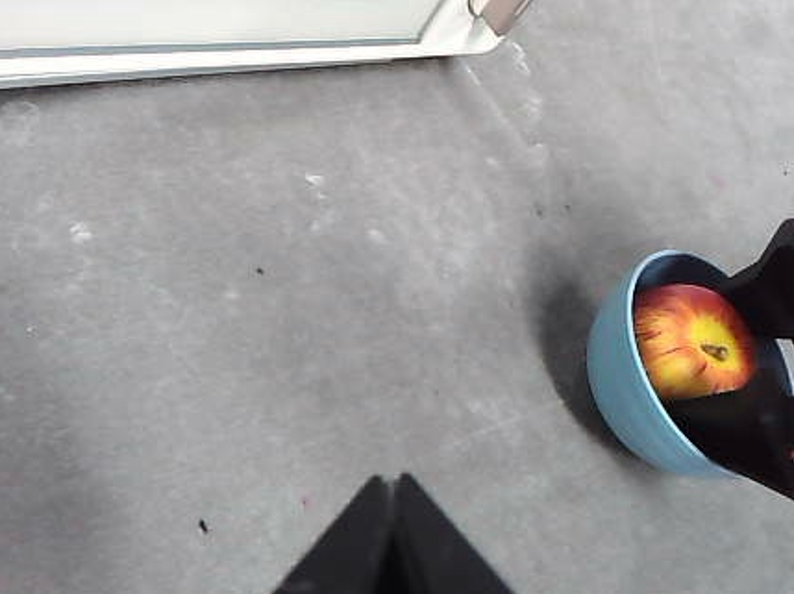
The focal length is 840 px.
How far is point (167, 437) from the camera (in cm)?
33.8
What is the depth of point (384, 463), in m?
0.376
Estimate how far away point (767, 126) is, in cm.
69.6
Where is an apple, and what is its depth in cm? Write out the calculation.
Pixel: (694, 343)
Edges: (684, 283), (706, 396)
Span in pixels = √((706 − 684)² + (396 − 283)²) = 115 px
Actual span ≈ 5.9 cm
Depth = focal length × actual span / span in pixels = 840 × 5.9 / 115 = 43.1 cm
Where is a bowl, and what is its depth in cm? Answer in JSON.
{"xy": [615, 371], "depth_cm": 39.4}
